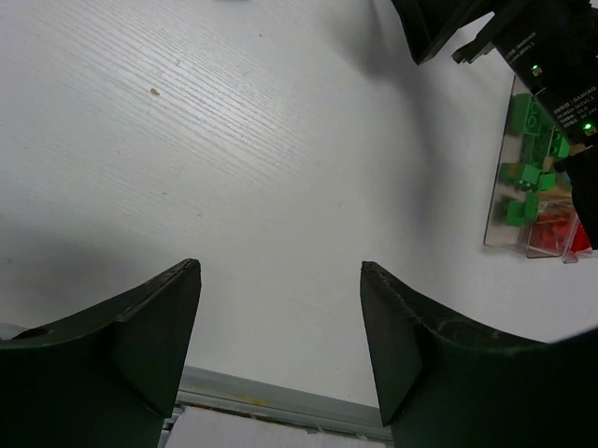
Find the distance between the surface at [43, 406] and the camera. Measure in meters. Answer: The surface at [43, 406] is at a depth of 0.060m.
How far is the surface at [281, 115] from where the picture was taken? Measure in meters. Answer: The picture puts the surface at [281, 115] at a depth of 0.332m.
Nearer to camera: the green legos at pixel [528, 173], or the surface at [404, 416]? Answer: Between the surface at [404, 416] and the green legos at pixel [528, 173], the nearer to the camera turns out to be the surface at [404, 416].
